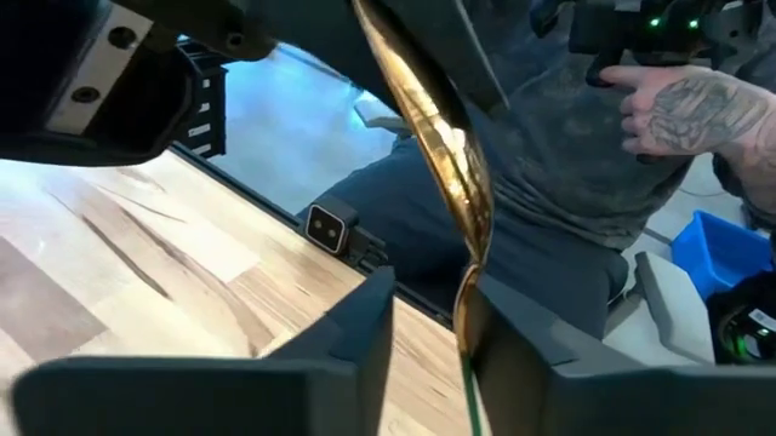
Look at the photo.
Give the end-effector-frame move to the gold spoon, all three parts. Reply in plain English.
To get to the gold spoon: 0.5 cm to the right, 3.5 cm up and 2.2 cm back.

